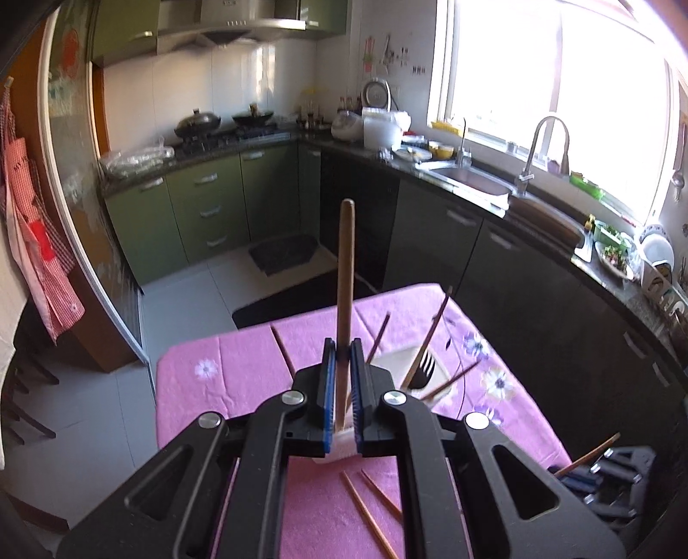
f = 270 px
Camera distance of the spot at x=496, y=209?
77 cm

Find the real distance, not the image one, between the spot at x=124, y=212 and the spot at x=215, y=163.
62 cm

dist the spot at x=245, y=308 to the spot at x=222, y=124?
139 cm

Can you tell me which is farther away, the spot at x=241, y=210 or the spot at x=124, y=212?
The spot at x=241, y=210

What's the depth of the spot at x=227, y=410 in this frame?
34 cm

